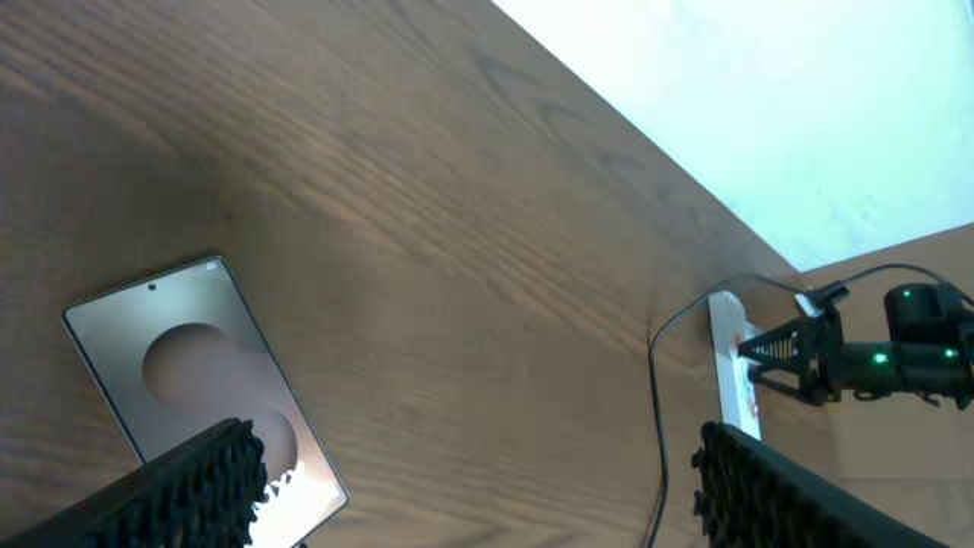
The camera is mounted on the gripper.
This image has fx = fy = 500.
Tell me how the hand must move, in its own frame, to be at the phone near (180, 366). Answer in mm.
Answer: In the tool frame, the offset from the fingertips to the phone near (180, 366) is 161mm left, 82mm down and 136mm forward.
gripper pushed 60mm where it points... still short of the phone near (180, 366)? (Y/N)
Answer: Y
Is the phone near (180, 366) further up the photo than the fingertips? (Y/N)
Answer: Y.
